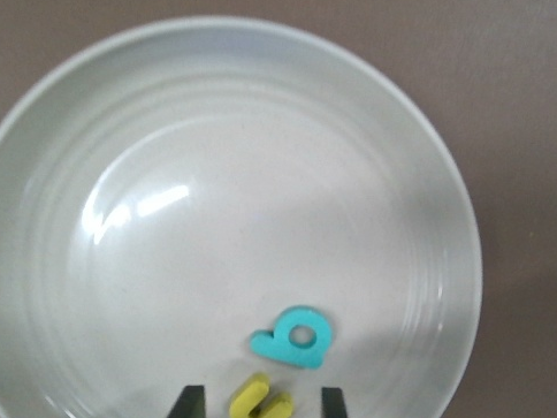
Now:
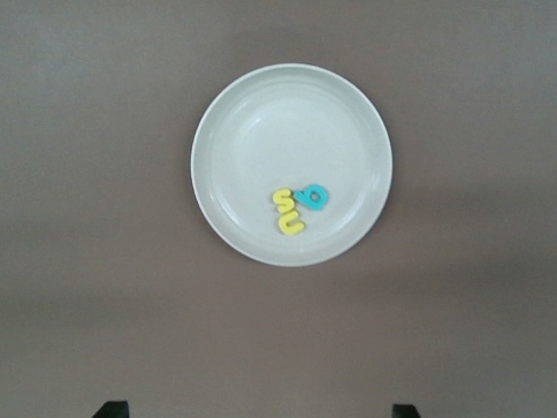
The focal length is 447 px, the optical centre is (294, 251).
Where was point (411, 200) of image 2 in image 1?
[527, 287]
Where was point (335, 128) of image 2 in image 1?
[307, 165]
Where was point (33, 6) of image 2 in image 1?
out of view
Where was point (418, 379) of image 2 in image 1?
out of view
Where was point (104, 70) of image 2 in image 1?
out of view
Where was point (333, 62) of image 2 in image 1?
[263, 17]
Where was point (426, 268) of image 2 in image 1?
out of view
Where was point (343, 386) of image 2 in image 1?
out of view
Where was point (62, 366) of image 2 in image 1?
out of view
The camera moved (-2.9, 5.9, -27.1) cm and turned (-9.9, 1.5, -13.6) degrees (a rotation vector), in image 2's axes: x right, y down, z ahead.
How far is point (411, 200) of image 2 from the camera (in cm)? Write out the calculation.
In image 1: (527, 287)
Lens distortion: small
Without the rotation = (527, 287) rotated by (9.9, -1.5, 13.6) degrees = (505, 262)
Shift in x = 505 − 411 = 94 px
Pixels from centre = 505 − 294 = 211 px
Depth = (focal length × move right − pixels from centre × move ahead) / shift = (447 × (-2.9) − 211 × (-27.1)) / 94 = (-1296.3 − (-5718.1)) / 94 = 4421.8 / 94 = 47.0 cm
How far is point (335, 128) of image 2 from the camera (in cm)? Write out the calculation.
In image 1: (307, 165)
Lens distortion: small
Without the rotation = (307, 165) rotated by (9.9, -1.5, 13.6) degrees = (326, 87)
Shift in y = 87 − 128 = -41 px
Pixels from centre = 87 − 251 = -164 px
Depth = (focal length × move down − pixels from centre × move ahead) / shift = (447 × 5.9 − (-164) × (-27.1)) / (-41) = (2637.3 − 4444.4) / (-41) = -1807.1 / (-41) = 44.1 cm
